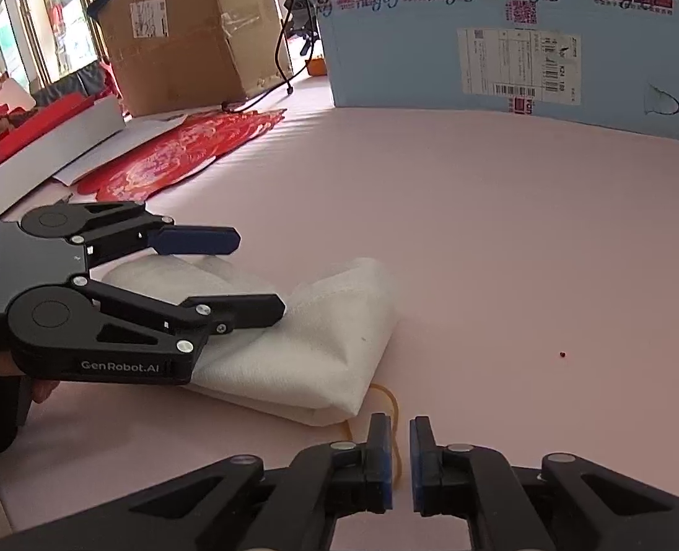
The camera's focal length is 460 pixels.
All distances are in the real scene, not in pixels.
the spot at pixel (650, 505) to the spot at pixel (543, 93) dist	44.0 centimetres
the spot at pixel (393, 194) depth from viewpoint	34.7 centimetres
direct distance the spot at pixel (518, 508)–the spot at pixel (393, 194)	30.0 centimetres
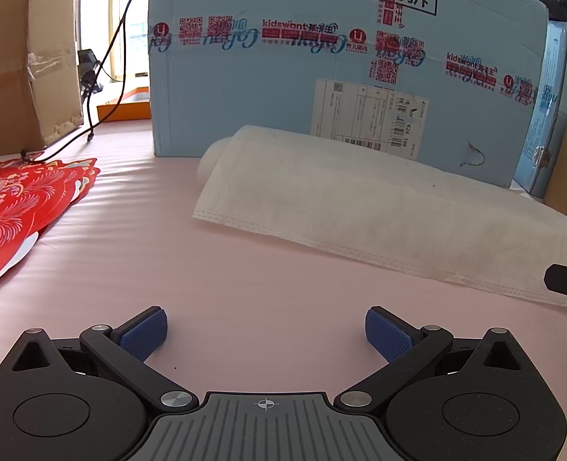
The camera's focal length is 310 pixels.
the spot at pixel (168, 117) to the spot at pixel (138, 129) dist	15.5 centimetres
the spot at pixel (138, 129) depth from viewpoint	41.1 centimetres
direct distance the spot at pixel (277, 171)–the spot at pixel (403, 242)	10.8 centimetres
